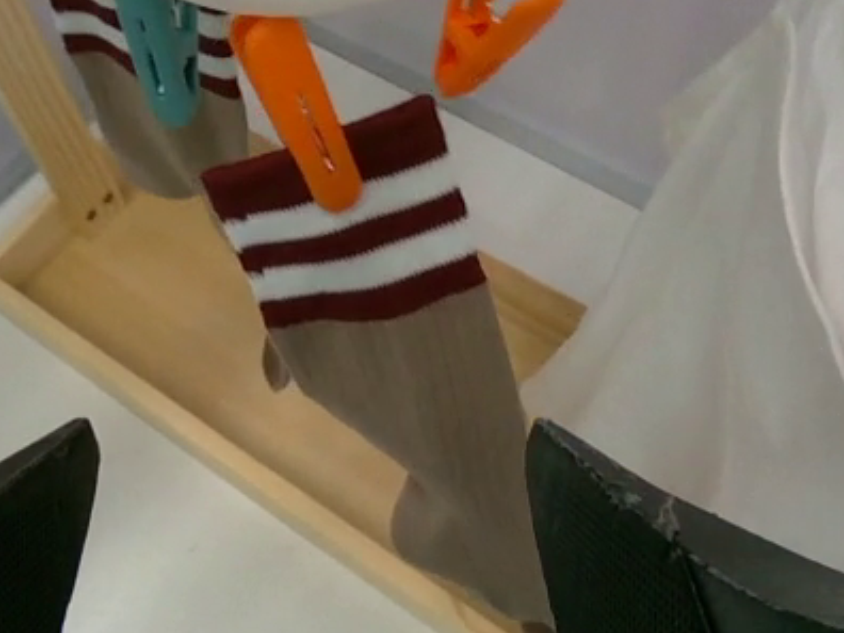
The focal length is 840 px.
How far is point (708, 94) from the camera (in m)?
0.312
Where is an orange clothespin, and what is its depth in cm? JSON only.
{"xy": [478, 45], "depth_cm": 23.1}
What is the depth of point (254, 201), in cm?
22.5
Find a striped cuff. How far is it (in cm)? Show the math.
Position in the image: (374, 261)
Edges: (241, 265), (457, 190)
Span in the image = sqrt((457 - 241)**2 + (265 - 190)**2) = 229 px
Actual span ~ 6.4 cm
Depth = focal length * actual span / span in the image = 840 * 6.4 / 229 = 23.5 cm
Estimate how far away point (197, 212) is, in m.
0.718
